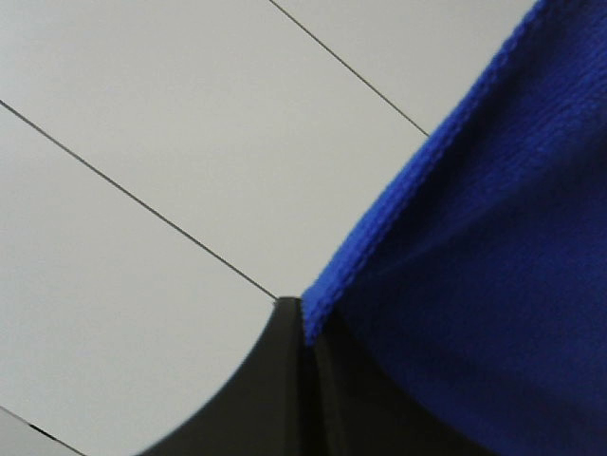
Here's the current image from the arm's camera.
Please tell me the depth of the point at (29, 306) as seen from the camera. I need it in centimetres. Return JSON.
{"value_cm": 74.2}
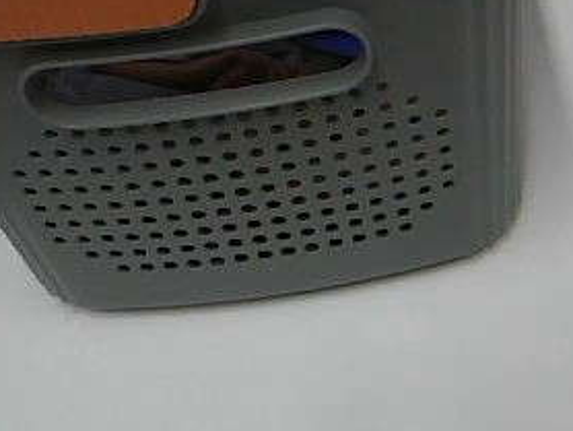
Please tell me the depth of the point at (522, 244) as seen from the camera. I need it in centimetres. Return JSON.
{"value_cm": 46.0}
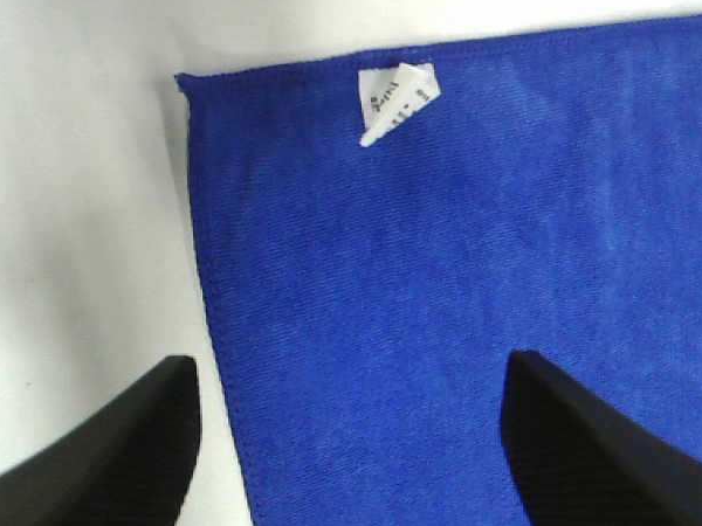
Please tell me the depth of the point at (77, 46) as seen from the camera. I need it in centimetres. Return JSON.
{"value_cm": 15.5}
